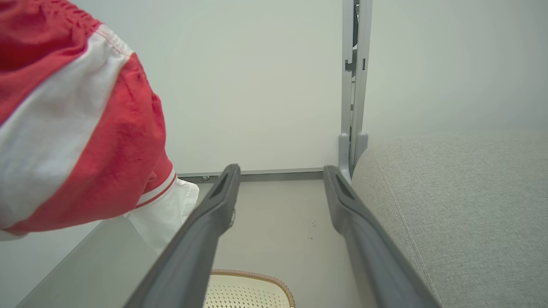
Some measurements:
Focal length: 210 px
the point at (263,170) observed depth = 96.9 centimeters.
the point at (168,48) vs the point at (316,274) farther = The point at (168,48).
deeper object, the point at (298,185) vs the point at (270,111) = The point at (298,185).
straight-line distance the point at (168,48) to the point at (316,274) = 89.5 centimeters.
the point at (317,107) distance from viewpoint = 78.9 centimeters.
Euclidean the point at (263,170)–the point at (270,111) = 28.8 centimeters.
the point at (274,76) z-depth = 75.3 centimeters.
